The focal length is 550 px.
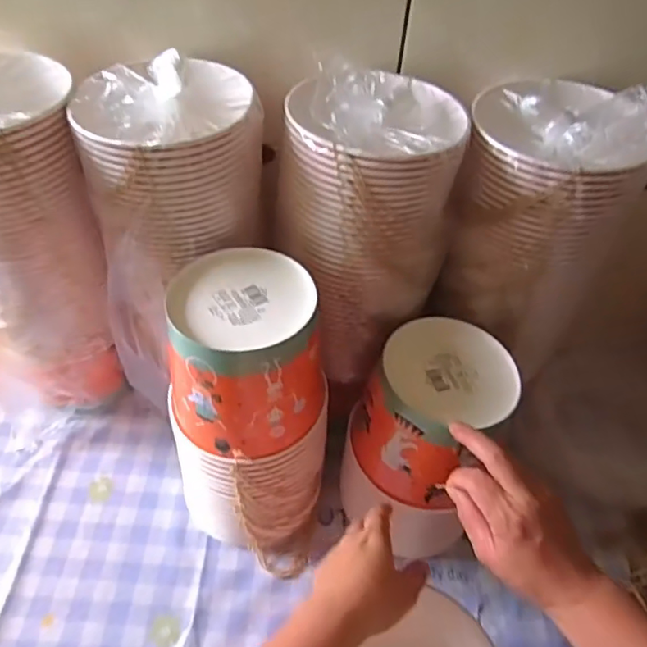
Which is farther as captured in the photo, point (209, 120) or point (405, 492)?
point (405, 492)

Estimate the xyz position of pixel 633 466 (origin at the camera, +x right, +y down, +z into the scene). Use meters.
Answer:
(0.365, 0.164, 0.685)

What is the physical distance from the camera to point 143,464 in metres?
0.73

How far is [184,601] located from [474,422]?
1.236ft

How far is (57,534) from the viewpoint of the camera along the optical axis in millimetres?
666

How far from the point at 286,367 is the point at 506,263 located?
0.792ft

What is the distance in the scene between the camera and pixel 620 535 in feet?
2.32

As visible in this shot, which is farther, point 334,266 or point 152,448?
point 152,448

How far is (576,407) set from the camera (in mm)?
853

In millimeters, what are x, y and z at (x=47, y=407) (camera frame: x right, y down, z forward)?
(-363, 108, 727)

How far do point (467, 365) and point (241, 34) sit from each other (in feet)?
1.45

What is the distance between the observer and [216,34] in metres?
0.60

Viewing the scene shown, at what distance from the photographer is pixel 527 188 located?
488 mm

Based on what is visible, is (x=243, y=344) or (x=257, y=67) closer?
(x=243, y=344)

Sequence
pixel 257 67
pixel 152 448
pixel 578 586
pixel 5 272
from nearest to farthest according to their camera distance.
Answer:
pixel 578 586
pixel 5 272
pixel 257 67
pixel 152 448

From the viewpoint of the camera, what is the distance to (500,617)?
0.65 meters

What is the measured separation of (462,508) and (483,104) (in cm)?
37.2

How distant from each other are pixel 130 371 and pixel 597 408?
0.66 m

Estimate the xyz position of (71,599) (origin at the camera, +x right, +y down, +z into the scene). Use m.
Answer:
(-0.274, 0.297, 0.620)

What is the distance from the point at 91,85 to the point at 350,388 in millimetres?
430

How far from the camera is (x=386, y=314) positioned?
0.59 metres

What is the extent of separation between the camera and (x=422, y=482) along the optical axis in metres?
0.56

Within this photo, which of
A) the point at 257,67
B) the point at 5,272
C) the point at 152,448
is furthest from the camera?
the point at 152,448
